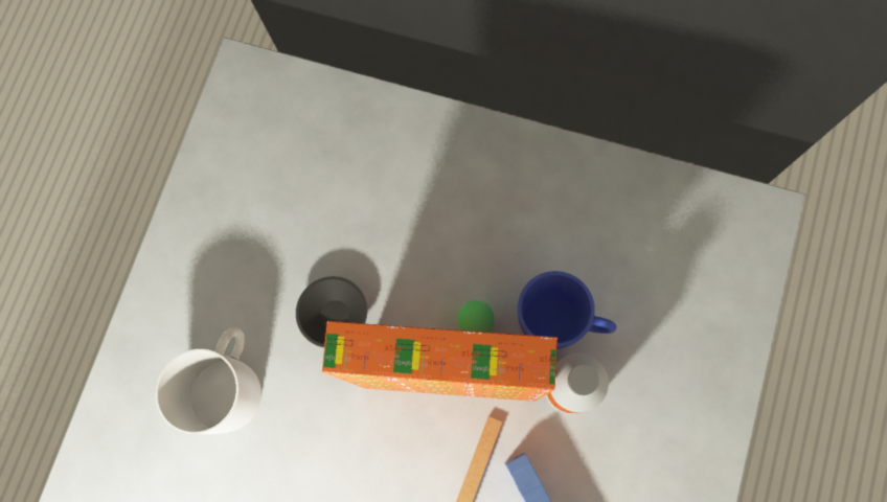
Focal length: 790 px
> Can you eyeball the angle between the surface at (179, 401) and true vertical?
around 1°
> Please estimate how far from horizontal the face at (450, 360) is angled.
around 0°
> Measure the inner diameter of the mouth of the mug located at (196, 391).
around 3.3 inches
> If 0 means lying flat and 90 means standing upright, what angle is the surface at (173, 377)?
around 90°
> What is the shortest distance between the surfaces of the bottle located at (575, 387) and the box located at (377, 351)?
around 0.4 inches
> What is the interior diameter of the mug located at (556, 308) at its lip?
around 2.9 inches
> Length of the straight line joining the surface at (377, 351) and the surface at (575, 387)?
around 8.9 inches
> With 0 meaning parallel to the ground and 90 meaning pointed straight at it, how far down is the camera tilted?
around 77°
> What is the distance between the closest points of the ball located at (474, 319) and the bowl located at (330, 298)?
around 4.1 inches
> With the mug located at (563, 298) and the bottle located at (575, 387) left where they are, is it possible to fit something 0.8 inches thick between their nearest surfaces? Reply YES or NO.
NO
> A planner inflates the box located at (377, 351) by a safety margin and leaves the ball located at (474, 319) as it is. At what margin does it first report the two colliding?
around 0.9 inches
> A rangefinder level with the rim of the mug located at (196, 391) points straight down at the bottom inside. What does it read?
around 3.7 inches
